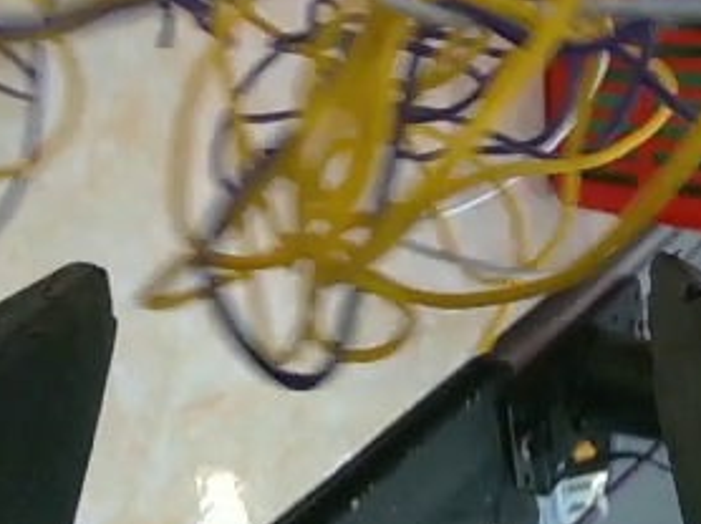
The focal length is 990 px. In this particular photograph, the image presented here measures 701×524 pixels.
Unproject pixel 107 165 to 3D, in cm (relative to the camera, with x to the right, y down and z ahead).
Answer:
(-8.0, -3.2, 32.6)

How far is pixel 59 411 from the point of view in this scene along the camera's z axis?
0.129 meters

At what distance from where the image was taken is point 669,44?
1.717 ft

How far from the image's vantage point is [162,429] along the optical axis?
1.181 ft

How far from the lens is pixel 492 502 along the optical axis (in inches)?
21.85

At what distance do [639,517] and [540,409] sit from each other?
221mm

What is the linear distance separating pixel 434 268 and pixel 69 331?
0.376 m

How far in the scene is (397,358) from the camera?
1.566 ft

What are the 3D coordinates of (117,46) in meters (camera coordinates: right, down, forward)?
(-0.078, -0.072, 0.324)

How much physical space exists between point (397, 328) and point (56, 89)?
220mm

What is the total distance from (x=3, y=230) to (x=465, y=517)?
0.319 metres

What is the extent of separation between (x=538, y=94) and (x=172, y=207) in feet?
0.957

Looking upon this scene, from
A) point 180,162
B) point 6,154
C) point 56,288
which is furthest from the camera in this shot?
point 180,162

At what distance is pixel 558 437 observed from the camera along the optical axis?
1.937 ft

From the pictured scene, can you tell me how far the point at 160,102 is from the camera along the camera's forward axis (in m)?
0.341

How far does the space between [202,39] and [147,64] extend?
0.028m

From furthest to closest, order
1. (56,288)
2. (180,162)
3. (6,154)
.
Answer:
(180,162)
(6,154)
(56,288)

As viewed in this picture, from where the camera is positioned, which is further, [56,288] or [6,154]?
[6,154]

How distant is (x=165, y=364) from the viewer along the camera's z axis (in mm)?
357

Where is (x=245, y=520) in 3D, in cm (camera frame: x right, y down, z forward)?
(-4.1, 10.1, 40.1)

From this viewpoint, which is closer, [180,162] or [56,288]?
[56,288]

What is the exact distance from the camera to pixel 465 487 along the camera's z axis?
0.530m
